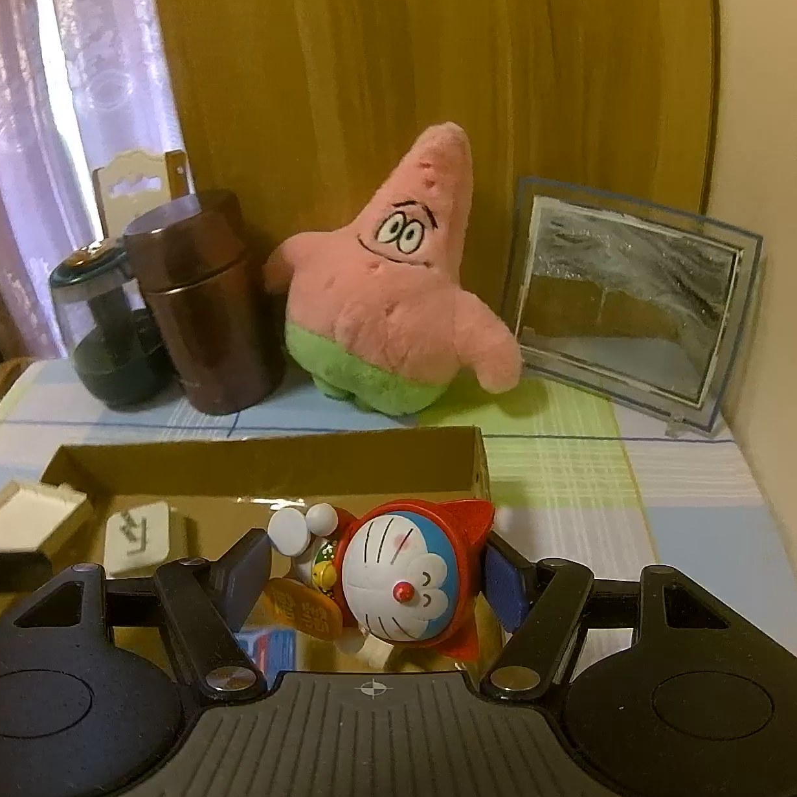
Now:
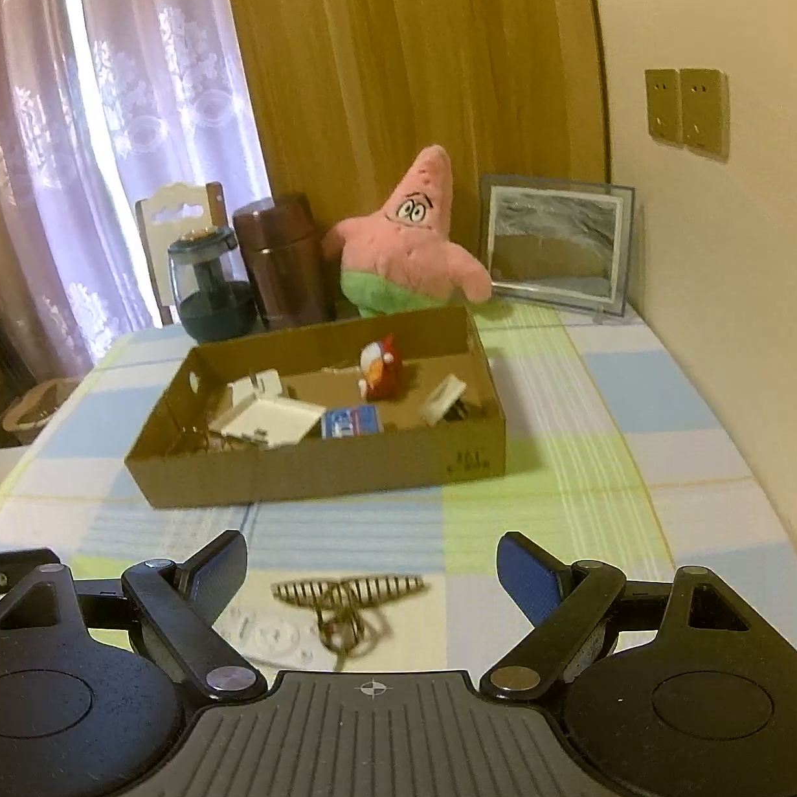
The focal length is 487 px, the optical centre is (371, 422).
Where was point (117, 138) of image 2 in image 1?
[78, 95]
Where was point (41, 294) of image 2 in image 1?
[1, 267]
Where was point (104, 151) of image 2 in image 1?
[64, 111]
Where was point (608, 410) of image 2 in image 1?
hidden
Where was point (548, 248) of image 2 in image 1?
[614, 308]
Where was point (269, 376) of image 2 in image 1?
[155, 515]
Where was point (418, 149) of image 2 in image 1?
[420, 124]
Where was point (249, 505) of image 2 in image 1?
hidden
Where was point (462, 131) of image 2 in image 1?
[494, 103]
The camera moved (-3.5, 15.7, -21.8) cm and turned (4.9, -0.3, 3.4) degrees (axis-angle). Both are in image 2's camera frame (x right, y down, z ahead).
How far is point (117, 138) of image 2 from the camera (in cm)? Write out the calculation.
In image 1: (78, 95)
Lens distortion: too large to triangulate
Estimated depth ≈ 127.8 cm
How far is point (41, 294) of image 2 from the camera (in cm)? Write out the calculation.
In image 1: (1, 267)
Lens distortion: too large to triangulate
Estimated depth ≈ 163.8 cm
